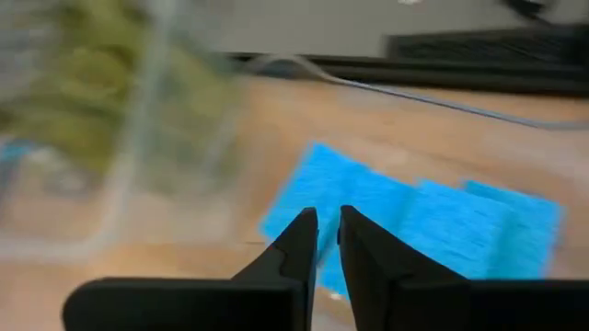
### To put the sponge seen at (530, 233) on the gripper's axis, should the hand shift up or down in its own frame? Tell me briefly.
Move down.

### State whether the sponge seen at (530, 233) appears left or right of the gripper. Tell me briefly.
Hmm, right.

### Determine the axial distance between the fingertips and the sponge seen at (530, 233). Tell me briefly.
About 7.1 cm along the axis.

